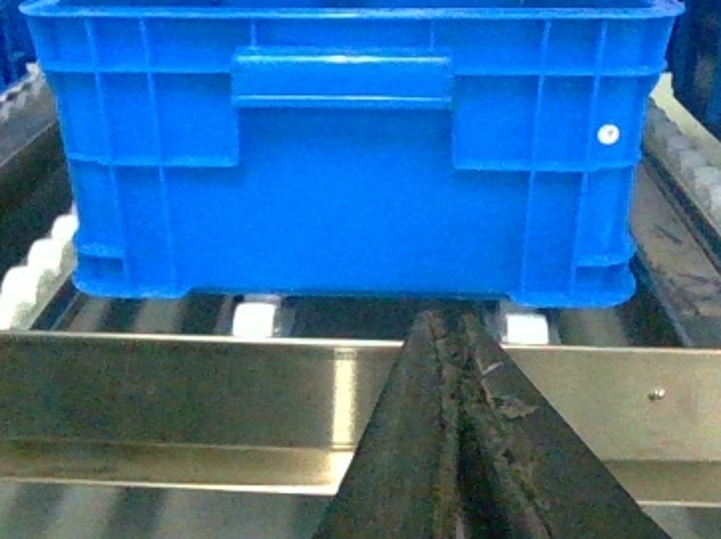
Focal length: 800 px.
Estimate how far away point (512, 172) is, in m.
0.40
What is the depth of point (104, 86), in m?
0.39
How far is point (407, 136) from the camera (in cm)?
39.4
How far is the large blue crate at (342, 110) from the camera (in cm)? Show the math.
Actual span ≈ 29.0 cm
Edges: (58, 105), (642, 116)
Span in the image = √((642 - 58)² + (116 - 105)²) = 584 px
Depth = focal length × actual span / span in the image = 800 × 29.0 / 584 = 39.7 cm
